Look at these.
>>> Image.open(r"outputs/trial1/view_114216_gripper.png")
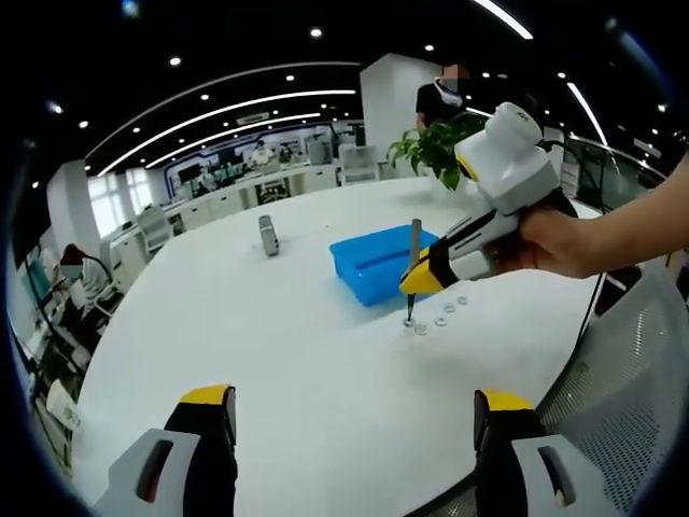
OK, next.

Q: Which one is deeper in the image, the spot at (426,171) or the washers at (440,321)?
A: spot at (426,171)
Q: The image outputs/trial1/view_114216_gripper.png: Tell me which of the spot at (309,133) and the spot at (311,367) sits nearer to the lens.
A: spot at (311,367)
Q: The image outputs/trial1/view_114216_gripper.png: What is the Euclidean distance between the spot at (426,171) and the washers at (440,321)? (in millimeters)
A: 672
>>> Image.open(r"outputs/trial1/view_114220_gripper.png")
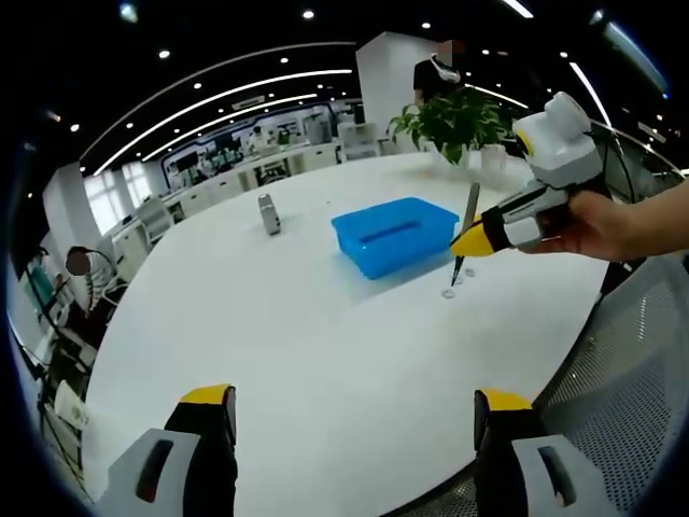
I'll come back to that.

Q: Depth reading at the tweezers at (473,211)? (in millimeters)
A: 200
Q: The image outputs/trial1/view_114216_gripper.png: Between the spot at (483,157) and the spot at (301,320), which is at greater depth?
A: spot at (301,320)
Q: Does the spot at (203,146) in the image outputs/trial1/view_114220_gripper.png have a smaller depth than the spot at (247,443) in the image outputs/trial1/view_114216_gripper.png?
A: no
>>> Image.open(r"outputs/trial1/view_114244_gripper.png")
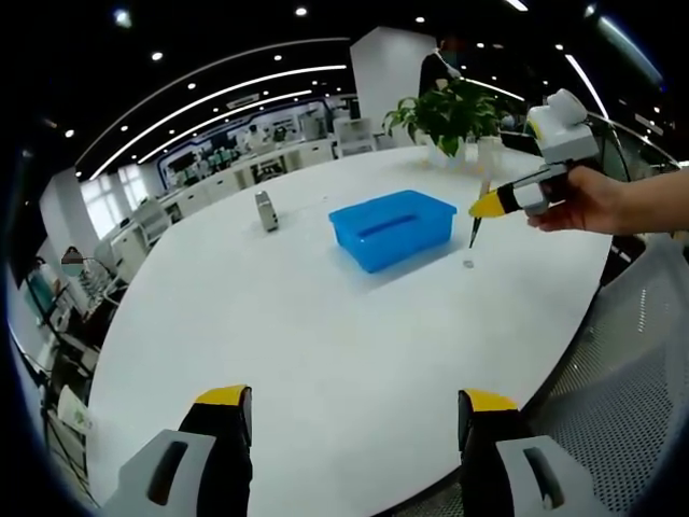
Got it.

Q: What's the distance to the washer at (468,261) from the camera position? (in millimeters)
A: 295
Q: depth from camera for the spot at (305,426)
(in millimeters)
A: 164
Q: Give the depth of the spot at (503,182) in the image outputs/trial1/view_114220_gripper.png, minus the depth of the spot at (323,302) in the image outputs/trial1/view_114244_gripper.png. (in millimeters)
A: 358
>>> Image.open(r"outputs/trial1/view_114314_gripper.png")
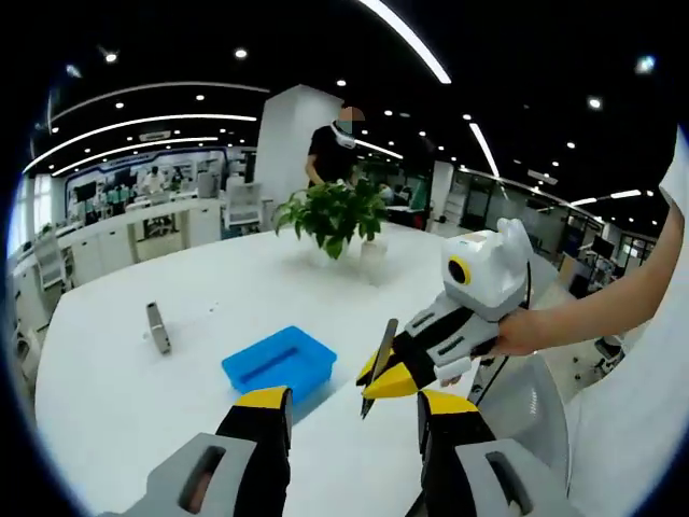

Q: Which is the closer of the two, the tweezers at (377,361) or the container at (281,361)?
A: tweezers
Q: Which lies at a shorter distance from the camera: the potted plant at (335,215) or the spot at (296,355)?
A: spot at (296,355)
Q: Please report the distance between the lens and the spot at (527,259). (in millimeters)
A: 148
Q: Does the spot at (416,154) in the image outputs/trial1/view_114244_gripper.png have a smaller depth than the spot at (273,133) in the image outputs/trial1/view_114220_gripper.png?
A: yes
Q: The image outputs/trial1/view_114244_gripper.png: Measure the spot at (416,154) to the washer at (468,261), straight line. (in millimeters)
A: 862
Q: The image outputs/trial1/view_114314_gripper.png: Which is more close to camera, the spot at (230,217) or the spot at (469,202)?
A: spot at (230,217)
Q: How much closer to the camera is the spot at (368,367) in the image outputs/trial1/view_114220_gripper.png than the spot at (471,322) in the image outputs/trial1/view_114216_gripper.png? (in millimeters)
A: 59
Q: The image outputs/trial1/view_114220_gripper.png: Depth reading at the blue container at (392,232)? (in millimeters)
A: 397
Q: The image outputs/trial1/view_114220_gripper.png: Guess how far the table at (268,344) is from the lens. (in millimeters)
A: 242
